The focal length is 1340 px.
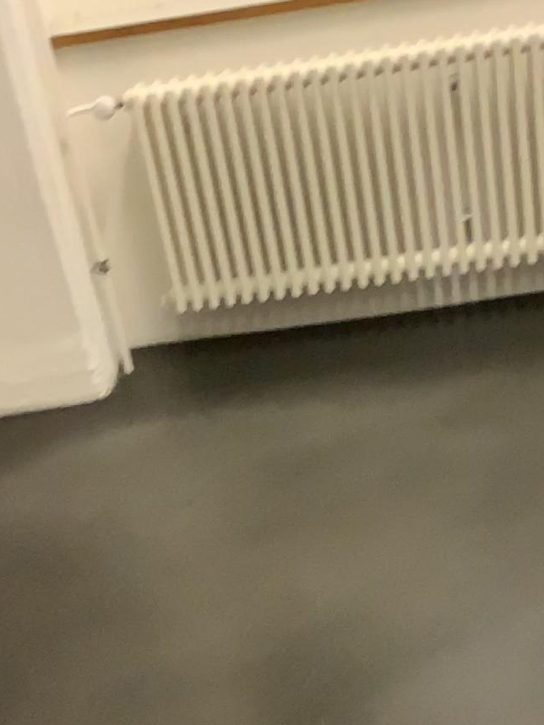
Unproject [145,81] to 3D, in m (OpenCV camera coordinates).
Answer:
(-0.32, -0.72, 3.55)

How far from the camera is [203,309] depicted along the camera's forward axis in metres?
3.81

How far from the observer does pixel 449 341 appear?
3.58 meters

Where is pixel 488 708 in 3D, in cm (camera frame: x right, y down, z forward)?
(35, 56, 213)

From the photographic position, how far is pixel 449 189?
11.8 ft

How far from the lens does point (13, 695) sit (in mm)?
2402

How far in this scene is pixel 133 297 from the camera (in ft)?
12.3

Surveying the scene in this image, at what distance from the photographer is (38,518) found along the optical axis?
9.95ft

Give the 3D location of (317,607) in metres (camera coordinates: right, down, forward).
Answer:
(0.08, 0.46, 2.50)

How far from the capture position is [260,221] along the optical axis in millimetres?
3621

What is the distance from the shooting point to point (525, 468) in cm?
285

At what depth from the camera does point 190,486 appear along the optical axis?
3048 mm
